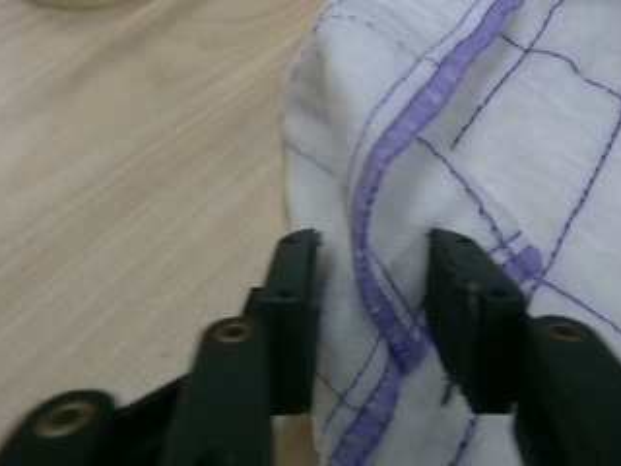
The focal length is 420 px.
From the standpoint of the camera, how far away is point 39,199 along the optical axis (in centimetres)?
12.9

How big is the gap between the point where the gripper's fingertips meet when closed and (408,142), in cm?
3.3

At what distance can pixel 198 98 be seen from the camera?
0.15 meters

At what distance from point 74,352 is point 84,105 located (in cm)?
8.0

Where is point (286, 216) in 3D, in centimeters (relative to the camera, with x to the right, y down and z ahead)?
(-0.7, -0.5, 12.4)

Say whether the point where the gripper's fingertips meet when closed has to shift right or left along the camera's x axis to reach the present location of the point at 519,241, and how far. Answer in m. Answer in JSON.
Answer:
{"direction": "right", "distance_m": 0.039}

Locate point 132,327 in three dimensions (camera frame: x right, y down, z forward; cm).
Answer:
(-4.7, 2.5, 11.4)

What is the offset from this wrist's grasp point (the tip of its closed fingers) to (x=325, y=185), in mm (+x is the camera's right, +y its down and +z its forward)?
(-13, -21, 5)

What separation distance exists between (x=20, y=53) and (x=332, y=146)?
11.5 centimetres

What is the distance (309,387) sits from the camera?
0.245ft

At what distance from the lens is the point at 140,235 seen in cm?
12.5

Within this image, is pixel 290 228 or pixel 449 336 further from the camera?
pixel 290 228

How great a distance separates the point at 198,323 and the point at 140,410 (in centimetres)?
5.3

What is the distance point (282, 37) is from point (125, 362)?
12.4 cm

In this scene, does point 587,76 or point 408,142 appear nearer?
point 408,142

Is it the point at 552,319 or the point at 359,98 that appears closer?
the point at 552,319

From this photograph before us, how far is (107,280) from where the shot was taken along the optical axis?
11.9 cm

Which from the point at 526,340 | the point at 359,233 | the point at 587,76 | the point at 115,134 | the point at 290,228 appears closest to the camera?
the point at 526,340

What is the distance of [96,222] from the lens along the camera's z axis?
0.13 m

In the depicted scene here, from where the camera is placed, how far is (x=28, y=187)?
13.0 cm

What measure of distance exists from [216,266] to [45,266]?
0.05 m

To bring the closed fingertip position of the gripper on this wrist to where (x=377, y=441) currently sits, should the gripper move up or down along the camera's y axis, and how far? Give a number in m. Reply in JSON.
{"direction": "down", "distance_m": 0.035}

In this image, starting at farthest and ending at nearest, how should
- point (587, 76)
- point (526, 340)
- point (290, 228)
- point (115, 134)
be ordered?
point (587, 76) → point (115, 134) → point (290, 228) → point (526, 340)

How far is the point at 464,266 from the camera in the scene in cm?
8.1

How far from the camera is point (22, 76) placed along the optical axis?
147 mm

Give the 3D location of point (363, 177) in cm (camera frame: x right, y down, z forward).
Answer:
(1.3, -1.4, 10.4)
